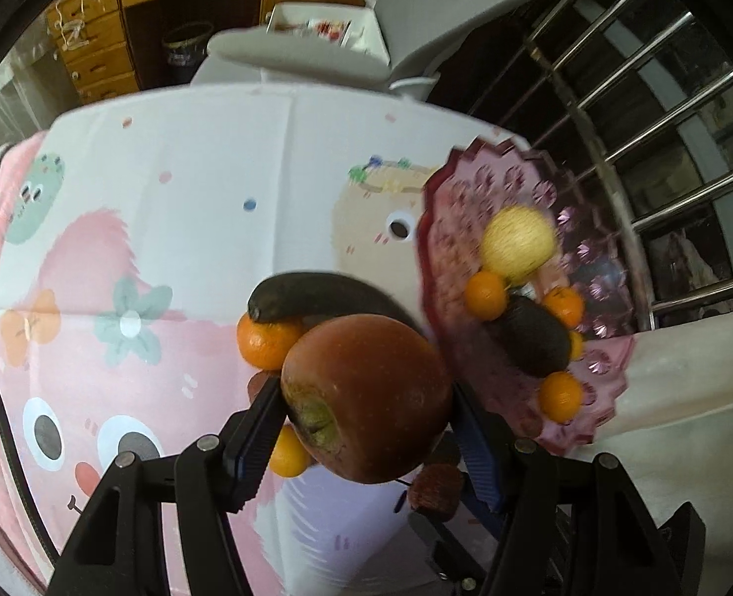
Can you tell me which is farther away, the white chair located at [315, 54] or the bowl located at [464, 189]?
the white chair
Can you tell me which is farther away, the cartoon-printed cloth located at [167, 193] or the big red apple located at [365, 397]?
the cartoon-printed cloth
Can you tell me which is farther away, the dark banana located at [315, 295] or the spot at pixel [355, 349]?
the dark banana located at [315, 295]
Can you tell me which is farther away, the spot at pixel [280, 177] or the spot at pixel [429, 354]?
the spot at pixel [280, 177]
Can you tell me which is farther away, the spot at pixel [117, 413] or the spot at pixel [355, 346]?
the spot at pixel [117, 413]
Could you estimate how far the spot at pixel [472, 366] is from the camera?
208 mm
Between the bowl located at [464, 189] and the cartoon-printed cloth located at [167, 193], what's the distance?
254 mm
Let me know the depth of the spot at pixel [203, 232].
215 mm
